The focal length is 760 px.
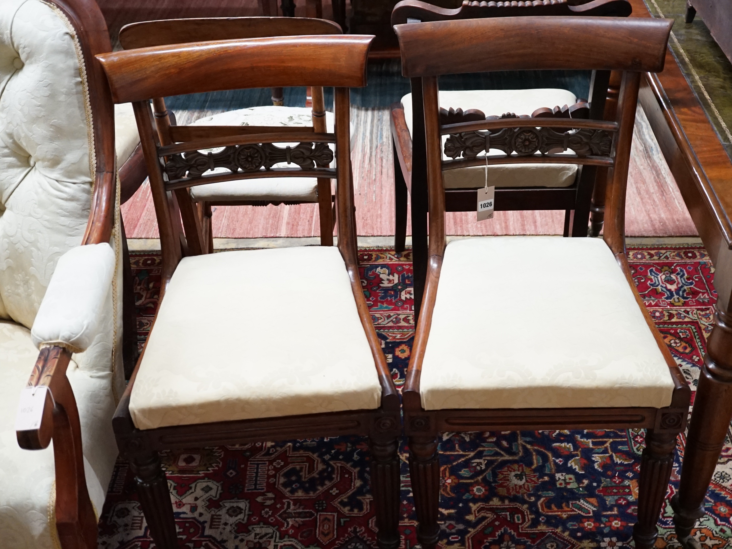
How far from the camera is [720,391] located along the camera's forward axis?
145 cm

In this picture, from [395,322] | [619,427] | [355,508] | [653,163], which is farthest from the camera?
[653,163]

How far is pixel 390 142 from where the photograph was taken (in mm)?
3224

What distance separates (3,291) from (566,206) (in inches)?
56.9

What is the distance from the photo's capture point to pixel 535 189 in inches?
81.7

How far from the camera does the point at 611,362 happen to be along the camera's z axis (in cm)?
139

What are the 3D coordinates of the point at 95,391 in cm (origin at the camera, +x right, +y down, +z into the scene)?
(-55, 24, 154)

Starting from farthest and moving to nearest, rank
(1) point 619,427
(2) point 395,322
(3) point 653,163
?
(3) point 653,163 → (2) point 395,322 → (1) point 619,427

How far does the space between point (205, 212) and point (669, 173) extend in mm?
1767

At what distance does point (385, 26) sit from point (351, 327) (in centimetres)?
249

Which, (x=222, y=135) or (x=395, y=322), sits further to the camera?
(x=395, y=322)

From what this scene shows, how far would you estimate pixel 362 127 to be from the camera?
3360 mm

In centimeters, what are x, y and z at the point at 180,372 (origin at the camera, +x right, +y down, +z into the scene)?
(-34, 18, 141)

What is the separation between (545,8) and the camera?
165 cm

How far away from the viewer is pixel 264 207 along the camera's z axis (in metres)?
2.89

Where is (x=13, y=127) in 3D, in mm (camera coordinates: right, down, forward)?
(-722, -300, 1560)

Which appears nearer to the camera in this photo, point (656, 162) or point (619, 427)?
point (619, 427)

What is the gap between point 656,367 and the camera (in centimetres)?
139

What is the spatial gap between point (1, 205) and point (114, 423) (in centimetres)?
59

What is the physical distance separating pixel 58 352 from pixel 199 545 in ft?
2.20

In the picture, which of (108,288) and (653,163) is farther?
(653,163)

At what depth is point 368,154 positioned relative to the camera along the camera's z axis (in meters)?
3.16

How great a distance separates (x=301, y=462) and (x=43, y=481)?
0.71 meters
